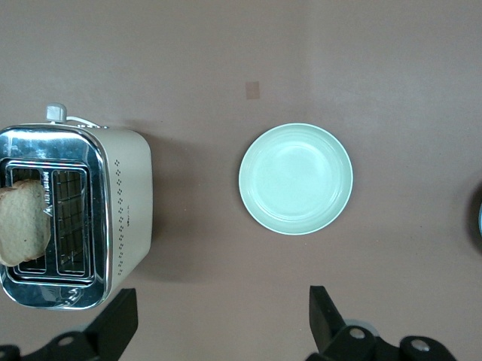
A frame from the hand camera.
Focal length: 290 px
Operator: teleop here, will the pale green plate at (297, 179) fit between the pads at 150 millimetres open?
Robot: no
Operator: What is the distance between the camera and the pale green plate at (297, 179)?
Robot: roughly 527 millimetres
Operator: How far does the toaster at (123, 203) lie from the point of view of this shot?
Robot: roughly 411 millimetres
